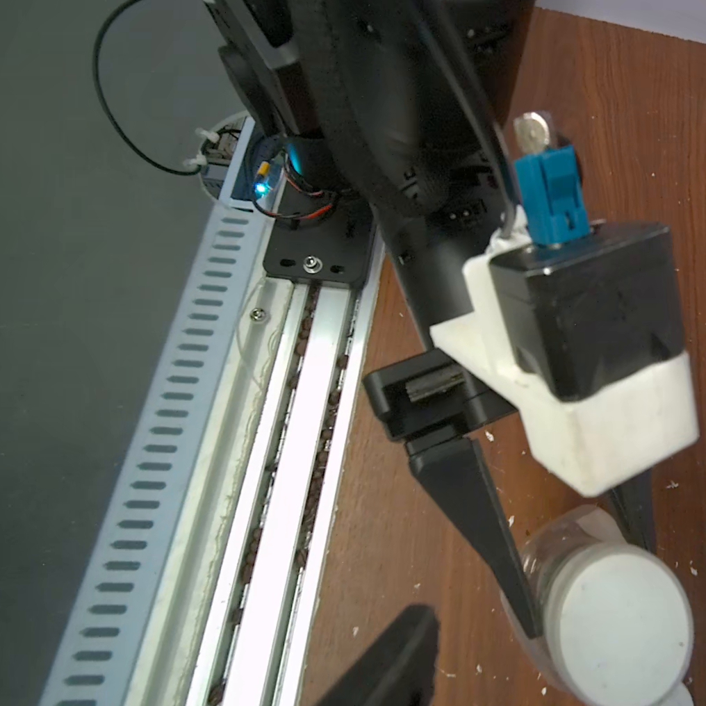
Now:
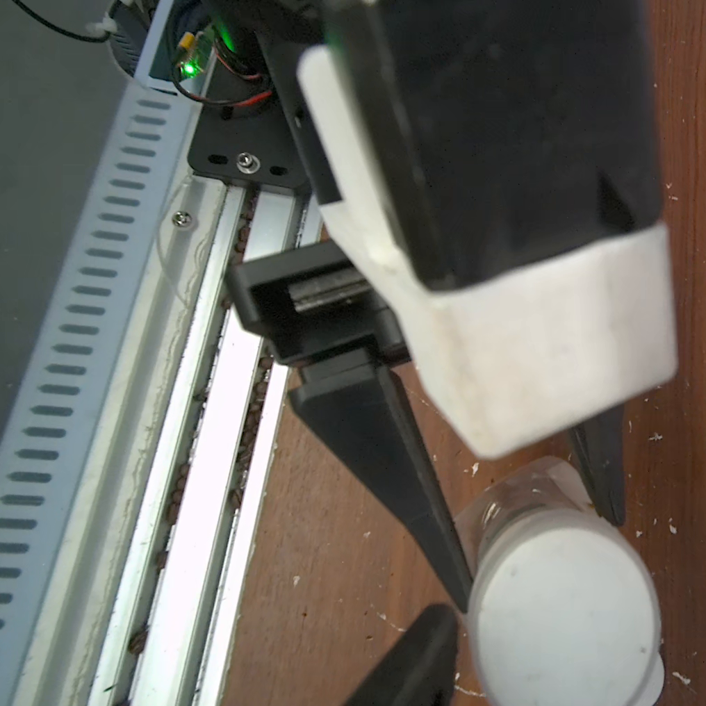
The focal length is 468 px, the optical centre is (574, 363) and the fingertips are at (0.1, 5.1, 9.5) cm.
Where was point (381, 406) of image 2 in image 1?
[475, 469]
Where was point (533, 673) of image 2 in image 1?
[601, 662]
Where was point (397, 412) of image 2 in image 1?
[484, 473]
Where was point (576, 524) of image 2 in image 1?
[626, 551]
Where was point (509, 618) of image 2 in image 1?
[582, 620]
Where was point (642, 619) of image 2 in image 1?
[679, 620]
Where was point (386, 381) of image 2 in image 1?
[476, 449]
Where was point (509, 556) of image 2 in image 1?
[577, 577]
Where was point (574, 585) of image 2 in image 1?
[627, 595]
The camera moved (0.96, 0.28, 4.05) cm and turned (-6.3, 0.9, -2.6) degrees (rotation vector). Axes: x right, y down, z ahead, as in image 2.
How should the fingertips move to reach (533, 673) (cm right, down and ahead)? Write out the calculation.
Match in image 1: (601, 662)
Lens distortion: small
Corrected for the turn = (601, 662) rotated by (6.3, -0.9, 2.6) degrees = (581, 595)
Shift in y = 595 - 673 = -78 px
Pixels from centre = 595 - 363 = 232 px
Depth = (focal length * move down - pixels from centre * move ahead) / shift = (468 * 0.28 - 232 * 4.05) / (-78) = (131.04 - 939.6) / (-78) = -808.56 / (-78) = 10.4 cm
Right of the camera ~ -0.9 cm
Down from the camera ~ 6.4 cm
Offset = (right, down, depth) - fingertips = (-0.9, 6.4, 10.4) - (0.1, 5.1, 9.5) = (-1.0, 1.3, 0.9) cm
Between the fingers? maybe
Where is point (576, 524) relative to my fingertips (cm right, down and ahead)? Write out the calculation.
Match in image 1: (626, 551)
Lens distortion: small, but non-square pixels can throw off triangulation
Depth by eye ~ 10.6 cm
Right of the camera ~ 0.0 cm
Down from the camera ~ 3.4 cm
Offset = (right, down, depth) - fingertips = (0.0, 3.4, 10.6) - (0.1, 5.1, 9.5) = (-0.1, -1.7, 1.1) cm
Between the fingers? no
